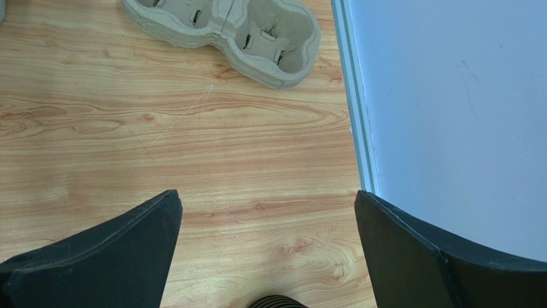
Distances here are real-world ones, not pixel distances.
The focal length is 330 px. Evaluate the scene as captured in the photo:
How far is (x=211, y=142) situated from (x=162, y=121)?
0.059m

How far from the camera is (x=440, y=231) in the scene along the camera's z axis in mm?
95

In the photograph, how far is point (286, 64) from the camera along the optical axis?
389 mm

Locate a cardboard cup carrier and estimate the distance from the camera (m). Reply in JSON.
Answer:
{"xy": [220, 19], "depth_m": 0.341}

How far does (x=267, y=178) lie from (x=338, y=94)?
0.522 ft

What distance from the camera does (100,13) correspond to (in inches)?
14.19

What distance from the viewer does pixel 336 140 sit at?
440 millimetres

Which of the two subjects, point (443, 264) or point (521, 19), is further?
point (521, 19)

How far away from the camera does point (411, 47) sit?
0.431m

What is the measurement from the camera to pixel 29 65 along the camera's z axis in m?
0.326

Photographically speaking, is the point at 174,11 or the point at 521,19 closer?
the point at 521,19

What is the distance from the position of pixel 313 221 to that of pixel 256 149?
0.378 ft

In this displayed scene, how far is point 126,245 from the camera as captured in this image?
9.3 cm

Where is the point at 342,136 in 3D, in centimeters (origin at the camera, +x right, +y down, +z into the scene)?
(9.4, -2.4, 44.4)

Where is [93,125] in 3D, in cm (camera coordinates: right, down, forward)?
(-18.8, -3.0, 33.7)

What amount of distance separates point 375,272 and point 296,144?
0.300 m

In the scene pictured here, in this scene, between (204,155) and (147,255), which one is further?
(204,155)

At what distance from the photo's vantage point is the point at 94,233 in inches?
3.66
